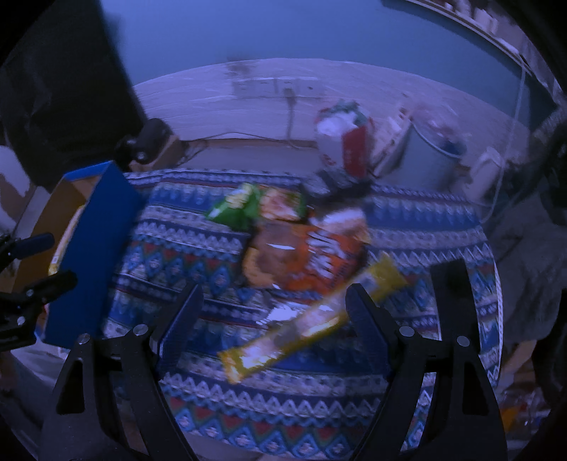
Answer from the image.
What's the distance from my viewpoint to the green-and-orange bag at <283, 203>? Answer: 270 mm
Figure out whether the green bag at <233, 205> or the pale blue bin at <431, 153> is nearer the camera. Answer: the green bag
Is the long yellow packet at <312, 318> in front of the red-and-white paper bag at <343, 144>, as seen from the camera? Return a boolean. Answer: true
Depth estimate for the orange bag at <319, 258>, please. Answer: 226 mm
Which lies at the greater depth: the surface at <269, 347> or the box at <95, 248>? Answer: the box at <95, 248>
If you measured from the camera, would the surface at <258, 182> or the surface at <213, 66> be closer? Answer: the surface at <258, 182>
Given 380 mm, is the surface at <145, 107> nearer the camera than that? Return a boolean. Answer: false
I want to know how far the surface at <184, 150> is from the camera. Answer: 1006 mm
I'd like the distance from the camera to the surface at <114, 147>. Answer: 735 mm
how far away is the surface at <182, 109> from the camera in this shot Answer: 832 mm
